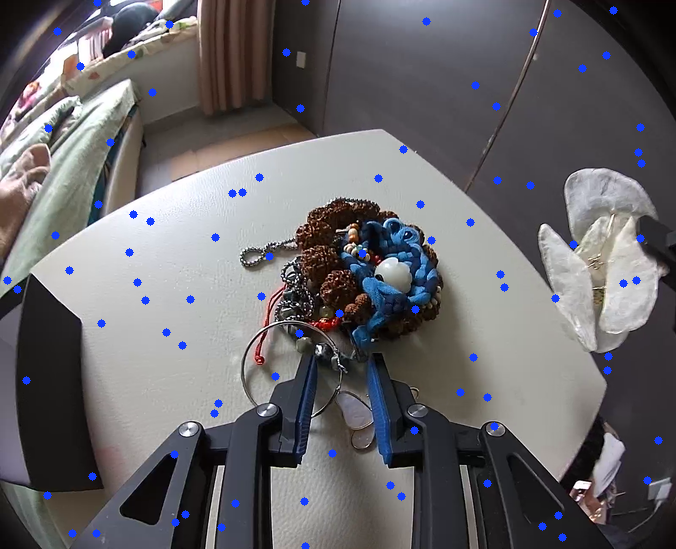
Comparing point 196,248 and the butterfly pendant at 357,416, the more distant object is point 196,248.
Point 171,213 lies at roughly 16.6 centimeters from the camera.
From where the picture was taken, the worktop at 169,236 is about 15.5 centimeters away.
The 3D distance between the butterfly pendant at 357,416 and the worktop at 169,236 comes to 16.9 centimeters.
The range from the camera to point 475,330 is 14.5 centimeters.
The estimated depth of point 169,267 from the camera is 14.3 centimeters.
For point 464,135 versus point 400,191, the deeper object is point 464,135.
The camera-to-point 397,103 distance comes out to 59.2 centimeters.
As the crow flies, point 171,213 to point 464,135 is 61.3 centimeters.
